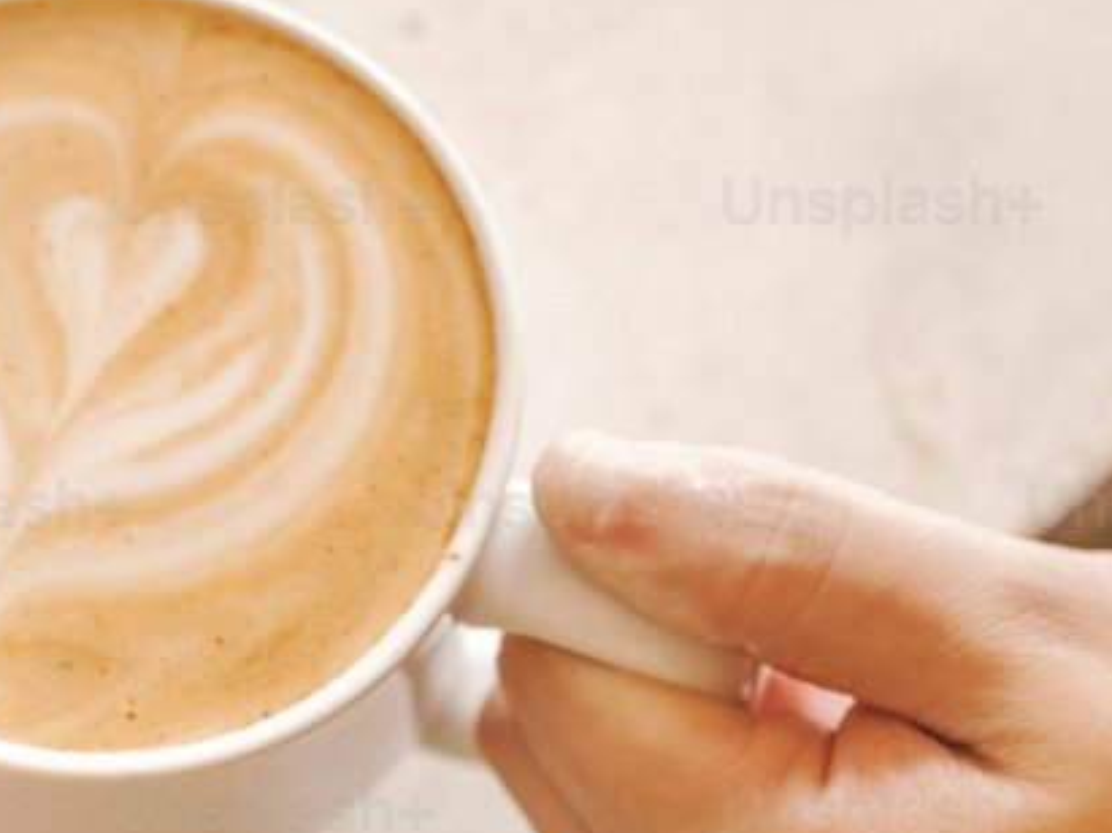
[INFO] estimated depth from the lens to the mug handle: 449 mm
